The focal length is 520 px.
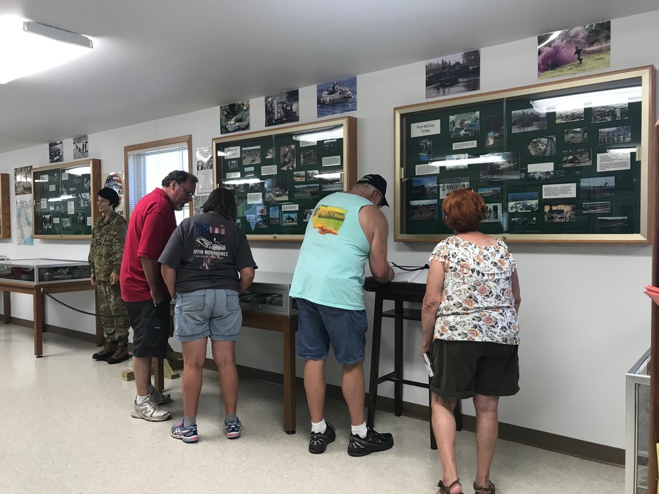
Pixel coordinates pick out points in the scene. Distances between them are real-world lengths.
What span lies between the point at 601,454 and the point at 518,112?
6.32 ft

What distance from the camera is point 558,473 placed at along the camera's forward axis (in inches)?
104

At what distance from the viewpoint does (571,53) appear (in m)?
2.78

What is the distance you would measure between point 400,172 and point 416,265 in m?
0.62

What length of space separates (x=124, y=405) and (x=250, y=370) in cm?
106

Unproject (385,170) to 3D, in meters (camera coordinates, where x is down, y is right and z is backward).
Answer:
(-0.53, 0.39, -3.53)

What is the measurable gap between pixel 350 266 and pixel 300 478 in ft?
3.60

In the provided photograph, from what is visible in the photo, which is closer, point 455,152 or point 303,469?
point 303,469

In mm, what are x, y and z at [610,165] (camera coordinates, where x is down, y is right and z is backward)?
(-423, 1462, -2686)

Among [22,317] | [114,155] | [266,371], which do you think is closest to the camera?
[266,371]

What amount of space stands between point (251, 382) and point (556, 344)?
2419 mm

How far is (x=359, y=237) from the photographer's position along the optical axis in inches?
108

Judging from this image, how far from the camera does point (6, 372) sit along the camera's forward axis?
4.50 meters

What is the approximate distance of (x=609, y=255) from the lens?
8.99 ft

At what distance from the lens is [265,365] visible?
14.0ft

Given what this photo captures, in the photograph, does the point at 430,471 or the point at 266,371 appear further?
the point at 266,371

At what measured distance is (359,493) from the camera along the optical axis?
7.97 ft

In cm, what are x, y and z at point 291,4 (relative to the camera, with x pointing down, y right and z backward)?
(-116, -18, -247)

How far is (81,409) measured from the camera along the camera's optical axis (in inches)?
141

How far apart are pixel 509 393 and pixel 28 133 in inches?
221

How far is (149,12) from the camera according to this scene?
254cm

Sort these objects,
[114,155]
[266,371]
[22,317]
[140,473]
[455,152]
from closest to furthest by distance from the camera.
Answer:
[140,473]
[455,152]
[266,371]
[114,155]
[22,317]

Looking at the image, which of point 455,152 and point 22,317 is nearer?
point 455,152
